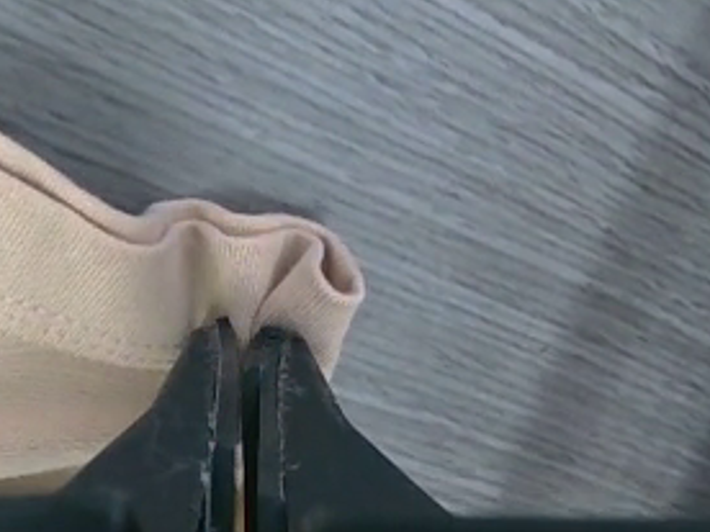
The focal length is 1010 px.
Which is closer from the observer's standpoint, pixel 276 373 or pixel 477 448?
pixel 276 373

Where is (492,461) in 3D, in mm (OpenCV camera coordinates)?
(24, 34, 179)

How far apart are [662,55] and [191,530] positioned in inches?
5.00

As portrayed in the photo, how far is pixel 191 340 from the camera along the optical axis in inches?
5.49

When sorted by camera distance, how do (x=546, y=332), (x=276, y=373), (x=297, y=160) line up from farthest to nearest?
(x=546, y=332), (x=297, y=160), (x=276, y=373)

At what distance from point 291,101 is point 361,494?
76mm

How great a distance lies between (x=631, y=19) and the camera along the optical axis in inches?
6.59

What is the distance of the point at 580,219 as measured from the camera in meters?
0.17

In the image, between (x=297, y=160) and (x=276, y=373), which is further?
(x=297, y=160)

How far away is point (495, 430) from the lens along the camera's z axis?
17.7cm

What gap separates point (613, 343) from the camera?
18.2 cm

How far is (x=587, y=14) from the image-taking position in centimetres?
16.4

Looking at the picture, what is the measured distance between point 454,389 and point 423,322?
0.01 m

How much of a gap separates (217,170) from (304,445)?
0.06 m

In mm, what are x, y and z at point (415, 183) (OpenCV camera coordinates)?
(9, -13, 160)

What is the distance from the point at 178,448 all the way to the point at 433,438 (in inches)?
3.22

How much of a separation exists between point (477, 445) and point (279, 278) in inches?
1.98

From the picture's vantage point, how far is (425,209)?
0.16 m

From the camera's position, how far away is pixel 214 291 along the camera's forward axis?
0.15 m

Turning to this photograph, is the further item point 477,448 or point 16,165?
point 477,448

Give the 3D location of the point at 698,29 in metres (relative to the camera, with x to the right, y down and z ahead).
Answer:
(0.057, -0.040, 0.173)

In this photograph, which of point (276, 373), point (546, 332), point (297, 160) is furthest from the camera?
point (546, 332)

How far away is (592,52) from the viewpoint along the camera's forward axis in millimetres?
166
